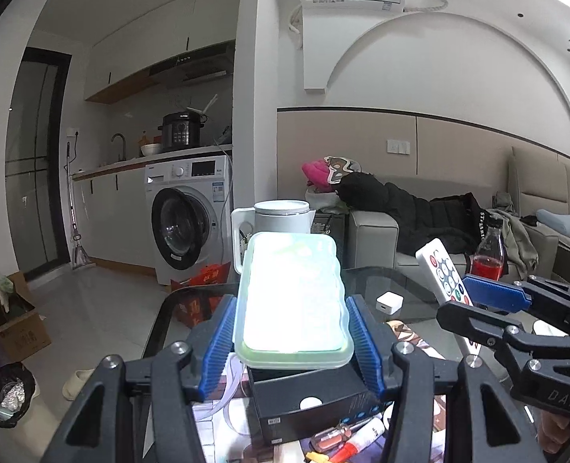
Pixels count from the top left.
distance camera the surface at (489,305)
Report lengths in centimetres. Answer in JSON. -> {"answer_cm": 13}
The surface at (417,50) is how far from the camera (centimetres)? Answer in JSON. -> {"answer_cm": 136}
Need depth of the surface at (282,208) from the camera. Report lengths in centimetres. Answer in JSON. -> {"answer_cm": 55}
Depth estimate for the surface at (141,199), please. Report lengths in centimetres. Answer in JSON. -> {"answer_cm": 155}
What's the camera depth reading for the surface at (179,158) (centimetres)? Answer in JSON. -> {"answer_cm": 138}
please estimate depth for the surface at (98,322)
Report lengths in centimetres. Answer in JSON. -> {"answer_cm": 105}
